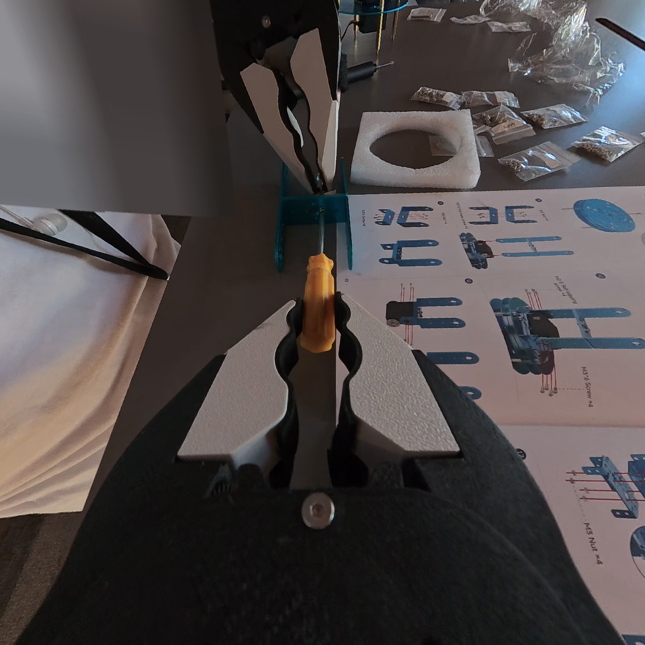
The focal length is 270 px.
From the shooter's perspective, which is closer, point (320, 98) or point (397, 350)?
point (397, 350)

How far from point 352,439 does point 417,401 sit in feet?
0.070

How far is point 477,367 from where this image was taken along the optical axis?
0.514ft

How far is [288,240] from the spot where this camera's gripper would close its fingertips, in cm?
10.0

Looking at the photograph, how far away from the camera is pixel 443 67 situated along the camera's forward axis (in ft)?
1.282

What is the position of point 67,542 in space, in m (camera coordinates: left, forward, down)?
(0.932, 0.988, 0.804)

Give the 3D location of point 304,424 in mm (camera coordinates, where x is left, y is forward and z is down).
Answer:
(10, 154, 58)

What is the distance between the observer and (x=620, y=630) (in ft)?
0.355

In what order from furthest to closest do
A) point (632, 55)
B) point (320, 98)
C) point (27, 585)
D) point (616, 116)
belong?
1. point (27, 585)
2. point (632, 55)
3. point (616, 116)
4. point (320, 98)

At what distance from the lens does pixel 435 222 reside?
0.231 metres

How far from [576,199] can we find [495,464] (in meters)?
0.289

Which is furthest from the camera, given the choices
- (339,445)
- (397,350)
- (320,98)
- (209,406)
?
(320,98)

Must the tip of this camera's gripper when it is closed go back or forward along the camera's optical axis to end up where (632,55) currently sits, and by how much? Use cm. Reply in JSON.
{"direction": "forward", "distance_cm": 22.7}

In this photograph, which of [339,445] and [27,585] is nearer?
[339,445]

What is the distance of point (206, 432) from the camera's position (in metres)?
0.068

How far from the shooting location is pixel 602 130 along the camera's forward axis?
288mm

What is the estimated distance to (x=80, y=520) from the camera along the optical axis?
3.333 feet

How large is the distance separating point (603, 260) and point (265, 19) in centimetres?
28.9

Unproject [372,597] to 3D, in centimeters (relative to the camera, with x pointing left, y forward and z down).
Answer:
(-0.7, 4.1, 4.1)

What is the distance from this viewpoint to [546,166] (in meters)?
0.261

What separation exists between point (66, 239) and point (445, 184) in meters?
0.316

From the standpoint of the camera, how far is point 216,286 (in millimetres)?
209

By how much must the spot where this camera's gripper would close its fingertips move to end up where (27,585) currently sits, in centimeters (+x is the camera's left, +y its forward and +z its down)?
(100.9, 77.3, 91.2)

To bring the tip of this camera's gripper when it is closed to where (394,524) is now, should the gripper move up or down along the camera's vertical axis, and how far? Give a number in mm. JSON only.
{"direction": "down", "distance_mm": 49}

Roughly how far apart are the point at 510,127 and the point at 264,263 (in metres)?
0.303

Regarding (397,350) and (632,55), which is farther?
(632,55)

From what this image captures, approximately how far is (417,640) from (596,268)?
249 millimetres
